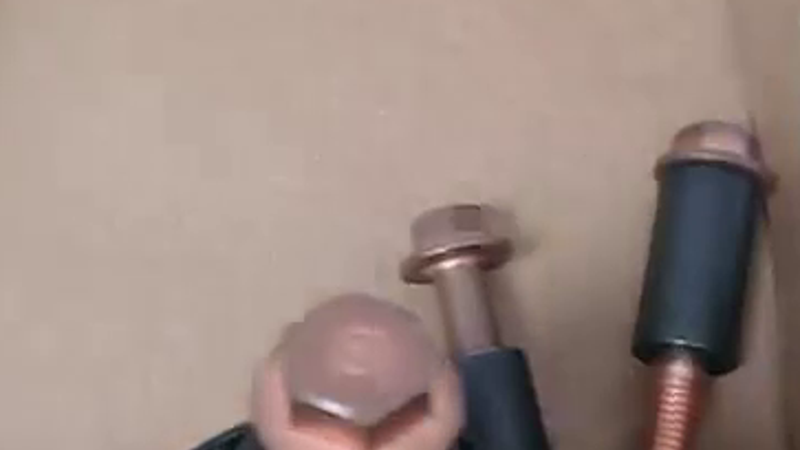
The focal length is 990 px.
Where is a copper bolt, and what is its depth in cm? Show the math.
Location: (459, 241)
Edge pixels: (447, 330), (464, 203)
Size in pixels = sqrt((464 - 447)^2 + (330 - 203)^2) = 128 px
Physical size: about 2.3 cm
Distance from the camera = focal length * physical size / size in pixels = 990 * 2.3 / 128 = 17.8 cm
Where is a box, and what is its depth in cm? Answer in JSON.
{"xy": [69, 82], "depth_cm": 19.7}
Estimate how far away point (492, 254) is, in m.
0.176
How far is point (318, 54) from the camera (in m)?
0.201
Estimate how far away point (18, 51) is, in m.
0.199
